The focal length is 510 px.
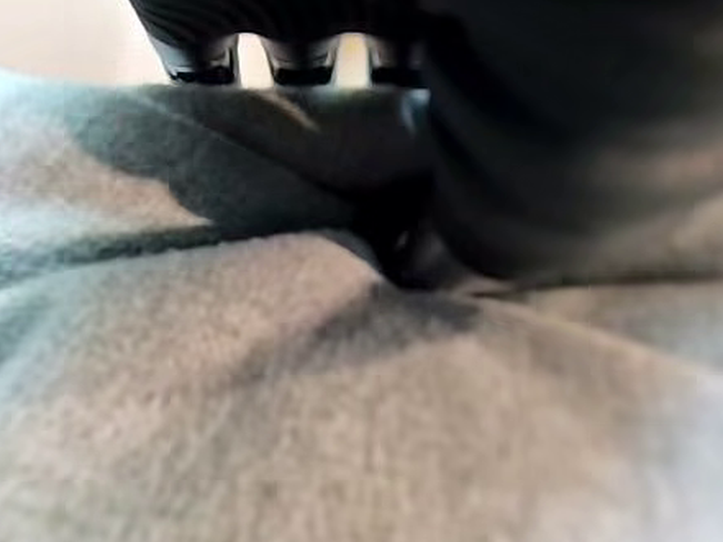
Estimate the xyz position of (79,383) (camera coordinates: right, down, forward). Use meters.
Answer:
(-0.040, 0.016, 0.076)

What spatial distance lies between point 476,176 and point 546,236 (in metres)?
0.015

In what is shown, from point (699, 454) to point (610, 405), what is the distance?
0.040 feet

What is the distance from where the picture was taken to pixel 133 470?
0.226 ft

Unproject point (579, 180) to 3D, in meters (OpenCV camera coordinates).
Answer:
(0.028, -0.012, 0.065)

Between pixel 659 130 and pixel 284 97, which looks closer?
pixel 659 130

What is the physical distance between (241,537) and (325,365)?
2.5 cm

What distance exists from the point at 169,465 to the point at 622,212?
7.0 cm

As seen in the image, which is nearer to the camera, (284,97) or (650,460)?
(650,460)

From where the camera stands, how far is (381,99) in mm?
91

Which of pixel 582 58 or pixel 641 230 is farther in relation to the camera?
pixel 641 230

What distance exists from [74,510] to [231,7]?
0.075 metres

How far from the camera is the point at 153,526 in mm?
64

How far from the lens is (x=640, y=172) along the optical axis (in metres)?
0.062

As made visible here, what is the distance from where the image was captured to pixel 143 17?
0.294ft

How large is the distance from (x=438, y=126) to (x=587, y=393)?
0.045m

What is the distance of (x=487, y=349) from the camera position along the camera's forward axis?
0.080m

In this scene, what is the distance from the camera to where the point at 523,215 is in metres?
0.075

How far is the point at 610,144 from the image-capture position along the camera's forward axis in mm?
59

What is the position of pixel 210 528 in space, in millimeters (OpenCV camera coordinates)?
(-18, 32, 64)

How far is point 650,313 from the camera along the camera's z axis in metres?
0.082
